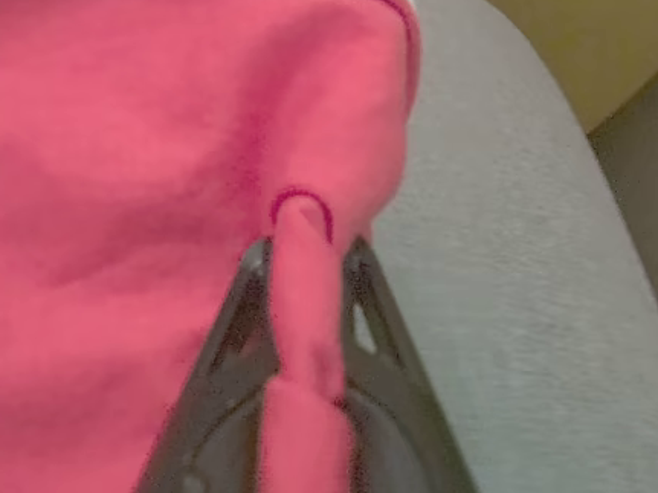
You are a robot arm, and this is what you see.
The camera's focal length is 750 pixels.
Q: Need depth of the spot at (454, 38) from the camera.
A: The camera is 29.7 cm from the spot at (454, 38).
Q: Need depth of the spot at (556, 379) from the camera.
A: The camera is 21.5 cm from the spot at (556, 379).
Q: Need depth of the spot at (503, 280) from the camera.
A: The camera is 22.6 cm from the spot at (503, 280).
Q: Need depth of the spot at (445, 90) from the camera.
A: The camera is 26.8 cm from the spot at (445, 90).
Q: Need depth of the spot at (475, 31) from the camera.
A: The camera is 31.0 cm from the spot at (475, 31).
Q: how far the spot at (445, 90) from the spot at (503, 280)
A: I'd say 7.8 cm.
